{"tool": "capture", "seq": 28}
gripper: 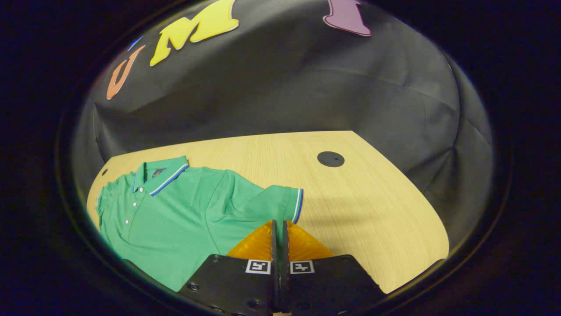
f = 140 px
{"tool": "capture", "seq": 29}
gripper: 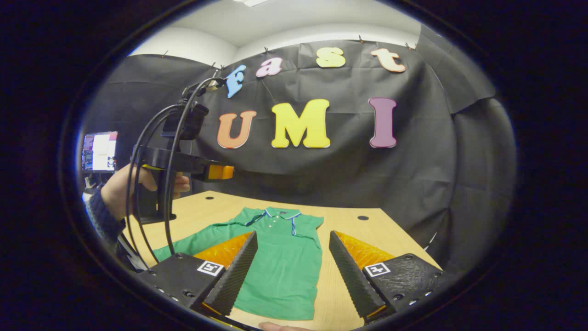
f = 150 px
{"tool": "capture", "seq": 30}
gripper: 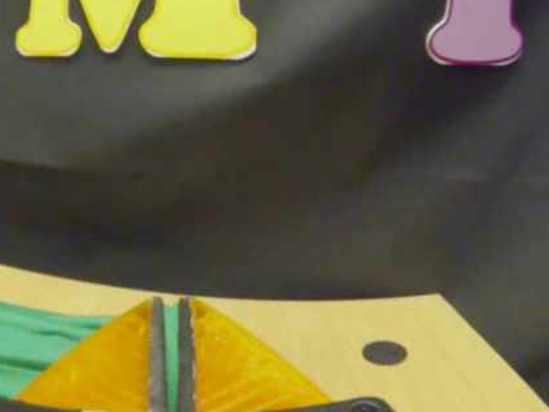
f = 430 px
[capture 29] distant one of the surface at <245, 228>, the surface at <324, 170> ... surface at <324, 170>
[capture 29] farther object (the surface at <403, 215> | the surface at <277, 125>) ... surface at <277, 125>
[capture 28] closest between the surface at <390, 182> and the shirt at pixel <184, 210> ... shirt at pixel <184, 210>
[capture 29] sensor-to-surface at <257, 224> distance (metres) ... 0.52
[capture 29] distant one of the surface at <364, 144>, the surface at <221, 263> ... surface at <364, 144>
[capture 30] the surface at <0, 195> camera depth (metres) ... 0.52
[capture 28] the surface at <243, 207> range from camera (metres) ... 0.17
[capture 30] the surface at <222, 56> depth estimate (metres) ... 0.46
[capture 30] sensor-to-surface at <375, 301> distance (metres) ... 0.59
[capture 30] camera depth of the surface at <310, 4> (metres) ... 0.44
